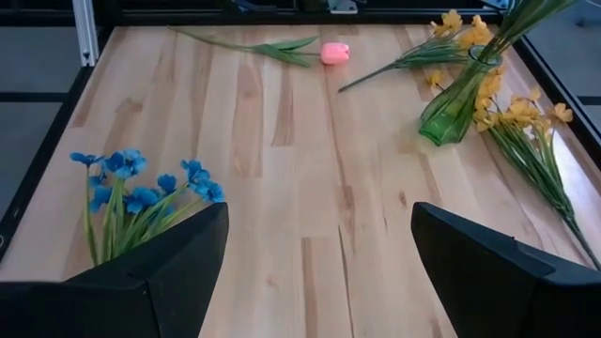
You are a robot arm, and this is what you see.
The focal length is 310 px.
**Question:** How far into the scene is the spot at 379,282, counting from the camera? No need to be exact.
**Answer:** 32 cm

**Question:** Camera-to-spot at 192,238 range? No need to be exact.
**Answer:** 8 cm

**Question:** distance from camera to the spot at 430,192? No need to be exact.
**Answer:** 38 cm

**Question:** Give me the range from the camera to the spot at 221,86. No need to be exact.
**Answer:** 47 cm

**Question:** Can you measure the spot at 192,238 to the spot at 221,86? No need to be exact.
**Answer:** 43 cm

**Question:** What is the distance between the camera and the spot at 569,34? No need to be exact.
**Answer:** 183 cm

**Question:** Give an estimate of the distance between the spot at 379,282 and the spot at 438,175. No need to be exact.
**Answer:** 16 cm

